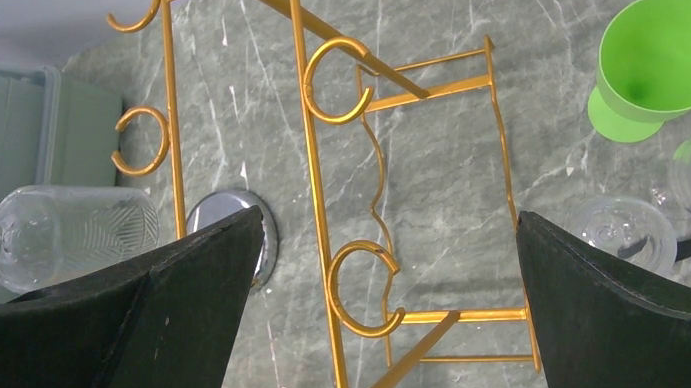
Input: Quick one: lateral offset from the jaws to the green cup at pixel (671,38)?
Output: Roughly 20.5 cm to the right for the green cup at pixel (671,38).
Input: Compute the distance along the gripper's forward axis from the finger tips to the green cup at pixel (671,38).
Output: Around 19.9 cm forward.
